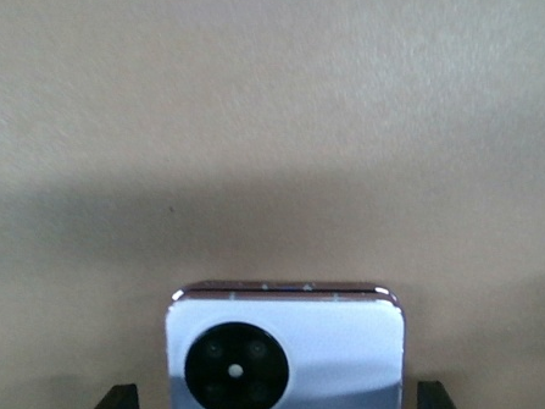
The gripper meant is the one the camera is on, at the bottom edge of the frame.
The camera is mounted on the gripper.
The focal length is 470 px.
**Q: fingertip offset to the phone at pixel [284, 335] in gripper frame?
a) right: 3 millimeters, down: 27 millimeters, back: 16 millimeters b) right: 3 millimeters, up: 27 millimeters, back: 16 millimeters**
b

